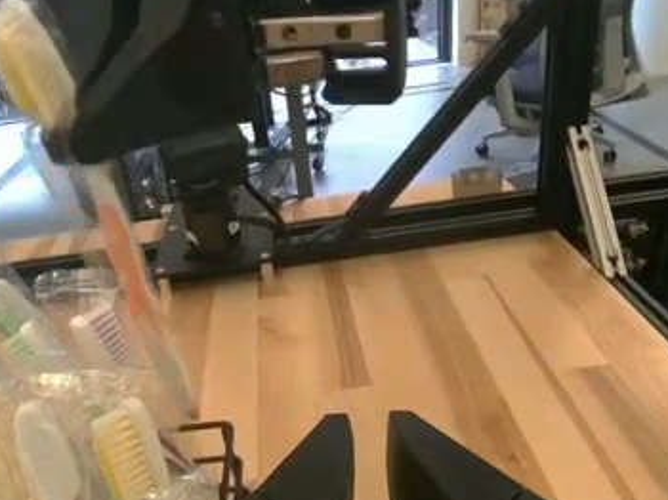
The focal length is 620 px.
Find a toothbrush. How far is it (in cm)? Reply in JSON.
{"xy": [132, 468], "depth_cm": 16.9}
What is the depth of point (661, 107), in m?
3.393
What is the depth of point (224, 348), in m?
0.539
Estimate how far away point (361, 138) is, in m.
3.342
